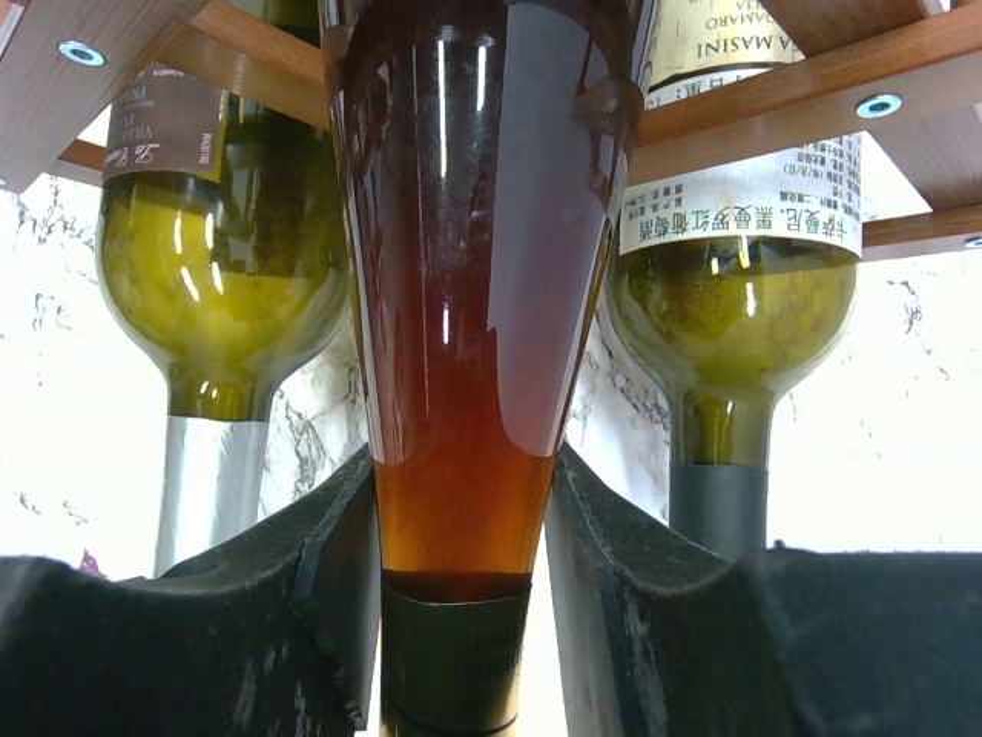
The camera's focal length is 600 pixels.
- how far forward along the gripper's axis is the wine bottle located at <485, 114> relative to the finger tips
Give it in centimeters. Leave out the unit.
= 0.8
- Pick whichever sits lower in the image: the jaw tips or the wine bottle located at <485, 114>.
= The jaw tips.
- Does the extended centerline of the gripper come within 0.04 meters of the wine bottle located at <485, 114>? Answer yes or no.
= No.
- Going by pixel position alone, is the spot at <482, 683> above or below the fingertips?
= Below.
